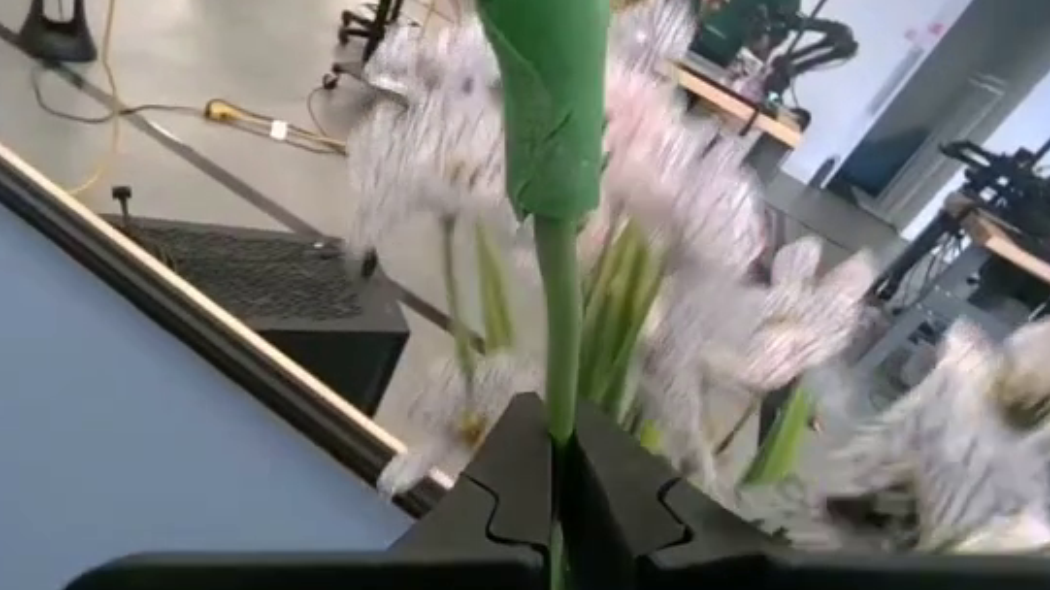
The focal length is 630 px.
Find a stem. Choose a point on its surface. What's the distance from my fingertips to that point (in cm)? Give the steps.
Where the fingertips would meet: pixel (554, 425), depth ≈ 10.9 cm
Stem: pixel (556, 229), depth ≈ 8.5 cm
Forward = object depth − fingertip depth = 8.5 − 10.9 = -2.4 cm
Right of the fingertips ≈ -0.2 cm
Down from the fingertips ≈ -3.0 cm
Total distance = √(forward² + right² + down²) = √((-2.4)² + (-0.2)² + (-3.0)²) = 3.8 cm
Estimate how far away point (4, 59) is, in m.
2.118
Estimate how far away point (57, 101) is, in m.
2.068
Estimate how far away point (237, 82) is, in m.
2.715
